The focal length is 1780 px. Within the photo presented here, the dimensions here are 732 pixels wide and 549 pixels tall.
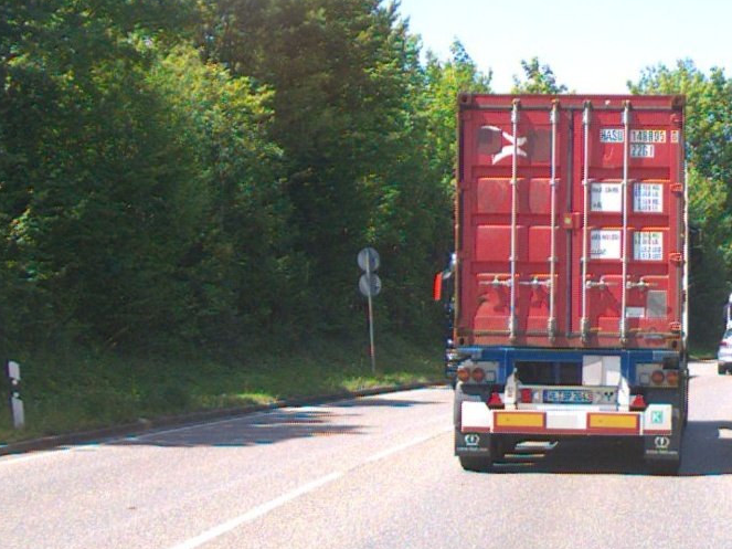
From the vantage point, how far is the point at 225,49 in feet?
171

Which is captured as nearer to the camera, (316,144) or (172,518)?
(172,518)

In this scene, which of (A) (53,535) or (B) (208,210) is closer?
(A) (53,535)

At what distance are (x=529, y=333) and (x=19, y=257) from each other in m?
15.5

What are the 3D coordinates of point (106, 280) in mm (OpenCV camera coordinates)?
(-5253, 126, 37516)

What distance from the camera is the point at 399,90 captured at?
52.4m

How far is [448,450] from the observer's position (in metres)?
19.4

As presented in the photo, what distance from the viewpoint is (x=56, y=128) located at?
3700 cm

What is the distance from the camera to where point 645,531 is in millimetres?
12054

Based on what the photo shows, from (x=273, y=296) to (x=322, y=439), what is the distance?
86.3 feet

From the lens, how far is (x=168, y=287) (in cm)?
4074

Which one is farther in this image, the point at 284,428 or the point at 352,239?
the point at 352,239

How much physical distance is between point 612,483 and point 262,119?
30.7m

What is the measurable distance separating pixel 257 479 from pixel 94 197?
2168cm

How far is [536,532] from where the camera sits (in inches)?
477

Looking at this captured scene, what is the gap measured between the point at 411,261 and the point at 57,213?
87.0ft

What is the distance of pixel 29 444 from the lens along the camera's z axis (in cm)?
2105

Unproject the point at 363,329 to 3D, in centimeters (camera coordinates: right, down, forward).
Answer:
(-4, 165, 5590)

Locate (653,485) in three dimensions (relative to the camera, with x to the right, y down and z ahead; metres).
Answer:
(2.53, 1.78, 15.57)

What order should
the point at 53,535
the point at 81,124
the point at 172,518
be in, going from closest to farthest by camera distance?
the point at 53,535, the point at 172,518, the point at 81,124

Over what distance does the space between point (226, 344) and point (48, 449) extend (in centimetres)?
2356

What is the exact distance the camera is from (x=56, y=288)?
36658 millimetres

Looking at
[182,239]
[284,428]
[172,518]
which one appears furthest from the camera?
[182,239]
